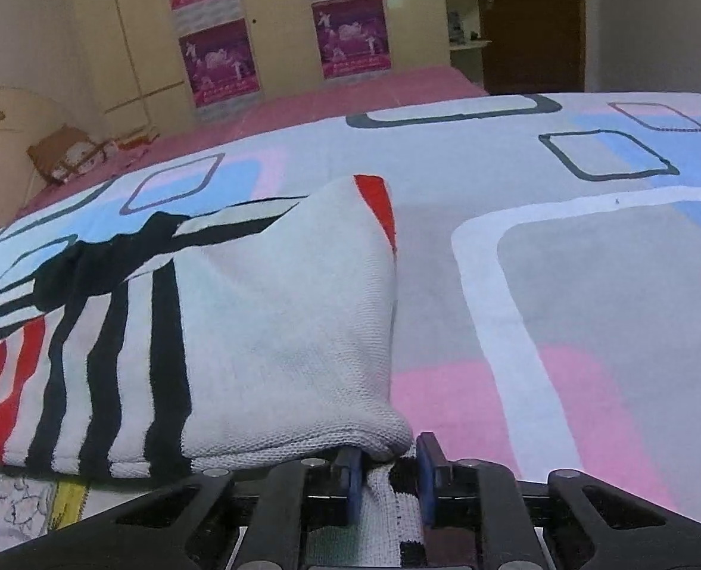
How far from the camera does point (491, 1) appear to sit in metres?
2.47

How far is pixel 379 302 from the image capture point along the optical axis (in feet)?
0.67

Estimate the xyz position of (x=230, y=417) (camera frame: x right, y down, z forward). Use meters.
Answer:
(-0.042, 0.044, 0.144)

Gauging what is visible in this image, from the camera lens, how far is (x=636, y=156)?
32.8 centimetres

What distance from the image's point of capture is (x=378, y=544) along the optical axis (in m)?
0.11

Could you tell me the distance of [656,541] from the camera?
4.9 cm

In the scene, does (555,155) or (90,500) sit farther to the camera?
(555,155)

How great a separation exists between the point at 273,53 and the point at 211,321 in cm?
245.1

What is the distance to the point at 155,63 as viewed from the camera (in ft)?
7.13

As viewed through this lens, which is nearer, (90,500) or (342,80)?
(90,500)

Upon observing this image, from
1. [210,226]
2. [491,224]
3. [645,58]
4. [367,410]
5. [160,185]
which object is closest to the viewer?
[367,410]

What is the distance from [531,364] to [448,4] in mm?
2953

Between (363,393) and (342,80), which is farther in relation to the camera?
(342,80)

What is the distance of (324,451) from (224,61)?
8.514 feet

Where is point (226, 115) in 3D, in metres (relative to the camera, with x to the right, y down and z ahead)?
(-0.729, -0.996, 2.409)

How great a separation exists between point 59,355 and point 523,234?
284 millimetres

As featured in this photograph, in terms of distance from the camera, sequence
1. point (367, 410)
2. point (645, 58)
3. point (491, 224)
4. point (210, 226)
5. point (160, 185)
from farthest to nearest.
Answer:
point (645, 58) → point (160, 185) → point (210, 226) → point (491, 224) → point (367, 410)

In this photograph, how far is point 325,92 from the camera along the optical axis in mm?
1844

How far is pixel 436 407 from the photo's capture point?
6.40 inches

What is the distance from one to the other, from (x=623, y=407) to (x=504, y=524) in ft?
0.36

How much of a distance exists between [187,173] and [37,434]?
1.186 feet

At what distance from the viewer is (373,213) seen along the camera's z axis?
0.839 ft

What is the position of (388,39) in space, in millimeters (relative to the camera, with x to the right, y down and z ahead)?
(186, -1406, 2258)
